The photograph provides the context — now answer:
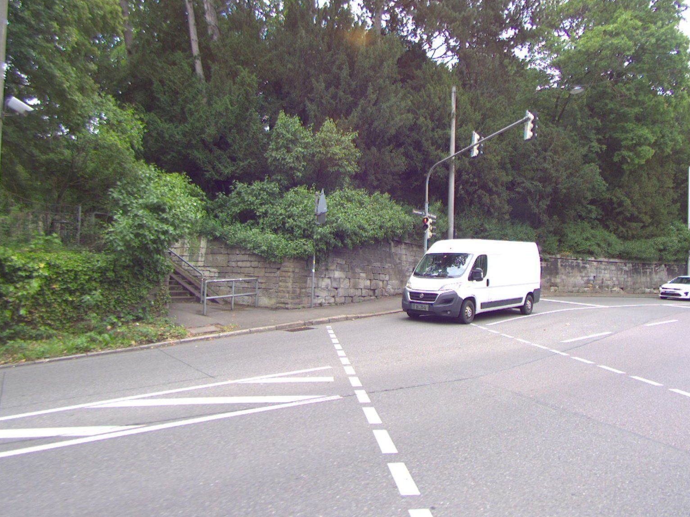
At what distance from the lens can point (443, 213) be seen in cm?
2197

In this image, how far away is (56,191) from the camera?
1096 centimetres

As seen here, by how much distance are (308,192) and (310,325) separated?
17.3 ft

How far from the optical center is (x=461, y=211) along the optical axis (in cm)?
2422

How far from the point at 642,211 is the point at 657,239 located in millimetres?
2126

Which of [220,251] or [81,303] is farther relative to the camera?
[220,251]

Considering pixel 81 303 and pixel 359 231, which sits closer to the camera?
pixel 81 303

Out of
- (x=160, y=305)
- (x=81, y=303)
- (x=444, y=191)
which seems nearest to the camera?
(x=81, y=303)

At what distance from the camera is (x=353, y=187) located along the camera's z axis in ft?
64.1

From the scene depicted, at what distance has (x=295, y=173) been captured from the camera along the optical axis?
1625cm

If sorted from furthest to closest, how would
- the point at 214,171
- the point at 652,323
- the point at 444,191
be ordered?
the point at 444,191, the point at 214,171, the point at 652,323

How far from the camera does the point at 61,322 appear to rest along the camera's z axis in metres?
9.35

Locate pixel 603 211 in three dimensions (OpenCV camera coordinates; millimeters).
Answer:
(19096, -3368, 33348)

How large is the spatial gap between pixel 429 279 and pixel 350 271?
3407 mm

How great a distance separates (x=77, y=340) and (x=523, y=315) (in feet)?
40.4

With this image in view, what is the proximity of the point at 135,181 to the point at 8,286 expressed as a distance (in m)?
4.61

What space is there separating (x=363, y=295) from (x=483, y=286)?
15.2ft

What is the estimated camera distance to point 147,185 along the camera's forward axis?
10264 mm

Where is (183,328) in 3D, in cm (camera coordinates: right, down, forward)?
(-373, 156, 1011)

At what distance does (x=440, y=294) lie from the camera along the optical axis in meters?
13.1

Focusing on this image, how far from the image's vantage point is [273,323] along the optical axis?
11.2 m

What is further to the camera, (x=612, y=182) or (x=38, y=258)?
(x=612, y=182)

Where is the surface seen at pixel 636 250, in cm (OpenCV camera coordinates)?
(1942, -47, 3002)
